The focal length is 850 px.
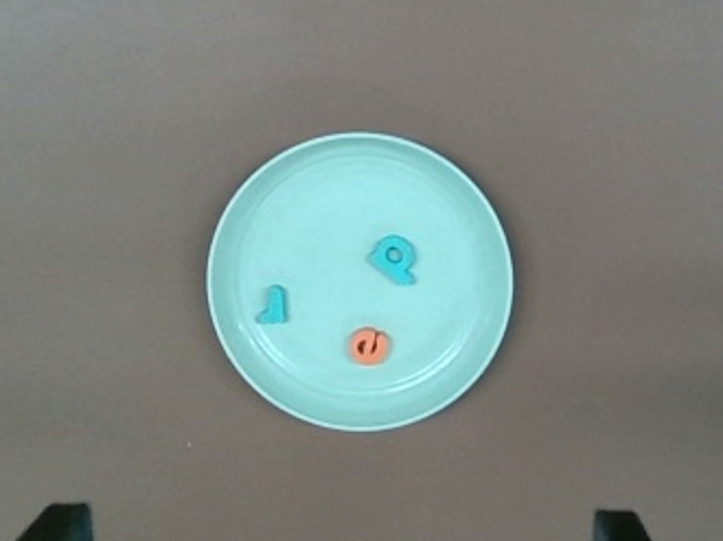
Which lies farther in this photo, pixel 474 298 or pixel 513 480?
pixel 513 480

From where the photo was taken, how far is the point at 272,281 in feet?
1.89

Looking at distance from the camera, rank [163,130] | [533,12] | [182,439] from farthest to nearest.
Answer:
1. [182,439]
2. [163,130]
3. [533,12]

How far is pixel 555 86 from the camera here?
539 mm

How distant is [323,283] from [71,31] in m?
0.23

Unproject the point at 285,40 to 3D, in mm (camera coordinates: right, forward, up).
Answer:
(-49, 547, 150)

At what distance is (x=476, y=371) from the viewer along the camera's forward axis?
22.06 inches

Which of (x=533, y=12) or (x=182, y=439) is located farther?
(x=182, y=439)

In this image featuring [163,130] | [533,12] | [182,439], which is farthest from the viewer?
[182,439]

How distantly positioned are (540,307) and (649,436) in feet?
0.40

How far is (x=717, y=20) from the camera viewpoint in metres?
0.52

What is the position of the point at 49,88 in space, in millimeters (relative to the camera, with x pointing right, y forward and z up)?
(-207, 567, 121)

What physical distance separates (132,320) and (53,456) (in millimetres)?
119

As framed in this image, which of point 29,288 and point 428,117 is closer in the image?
point 428,117

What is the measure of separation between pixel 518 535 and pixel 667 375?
0.15 metres

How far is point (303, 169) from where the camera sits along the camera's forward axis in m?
0.55

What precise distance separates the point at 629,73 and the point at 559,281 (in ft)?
0.47

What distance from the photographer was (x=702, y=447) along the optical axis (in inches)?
22.91

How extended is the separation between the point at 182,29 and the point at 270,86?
0.07m

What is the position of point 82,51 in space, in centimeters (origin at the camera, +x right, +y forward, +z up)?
(-18.4, 56.0, 14.5)

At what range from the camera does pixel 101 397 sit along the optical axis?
0.61 m

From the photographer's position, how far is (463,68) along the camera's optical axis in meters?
0.54

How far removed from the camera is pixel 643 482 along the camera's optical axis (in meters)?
0.59
